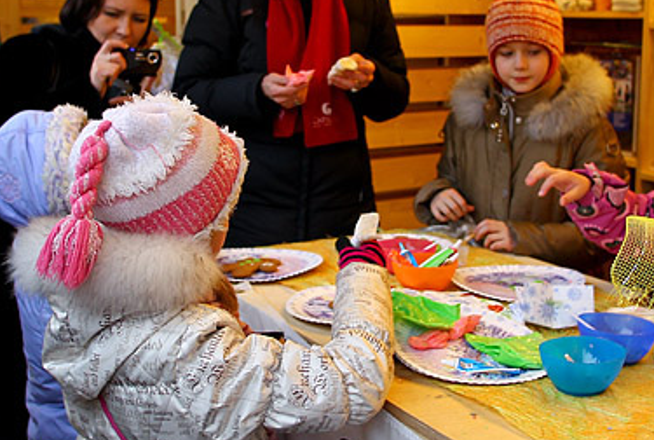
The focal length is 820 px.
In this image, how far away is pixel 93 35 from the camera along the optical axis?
94.3 inches

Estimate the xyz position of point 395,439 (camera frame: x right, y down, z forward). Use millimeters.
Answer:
(108, 344, 1328)

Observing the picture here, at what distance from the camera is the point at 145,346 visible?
129 centimetres

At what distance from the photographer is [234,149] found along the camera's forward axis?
1.41 m

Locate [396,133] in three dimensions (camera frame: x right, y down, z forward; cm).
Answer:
(30, -38, 356)

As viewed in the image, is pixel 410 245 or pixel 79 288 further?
pixel 410 245

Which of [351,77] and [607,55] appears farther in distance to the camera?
[607,55]

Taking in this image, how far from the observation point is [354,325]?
1345mm

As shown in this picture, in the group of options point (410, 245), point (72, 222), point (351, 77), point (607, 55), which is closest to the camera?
point (72, 222)

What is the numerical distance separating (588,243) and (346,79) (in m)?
0.83

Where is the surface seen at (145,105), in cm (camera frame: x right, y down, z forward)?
(-29, -18, 131)

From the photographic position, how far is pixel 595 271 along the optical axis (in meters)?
2.57

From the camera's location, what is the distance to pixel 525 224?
231 cm

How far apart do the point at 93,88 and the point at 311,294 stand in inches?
37.1

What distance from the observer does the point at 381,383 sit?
129cm

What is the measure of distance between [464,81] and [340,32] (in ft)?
1.39

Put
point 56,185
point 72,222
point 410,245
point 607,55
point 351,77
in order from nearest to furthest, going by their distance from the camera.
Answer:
point 72,222 < point 56,185 < point 410,245 < point 351,77 < point 607,55

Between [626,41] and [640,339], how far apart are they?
8.19 feet

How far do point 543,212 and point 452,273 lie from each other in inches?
28.4

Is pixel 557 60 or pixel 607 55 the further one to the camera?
pixel 607 55

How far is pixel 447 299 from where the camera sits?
1.72m

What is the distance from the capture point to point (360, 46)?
2676 millimetres

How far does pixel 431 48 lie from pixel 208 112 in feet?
4.62
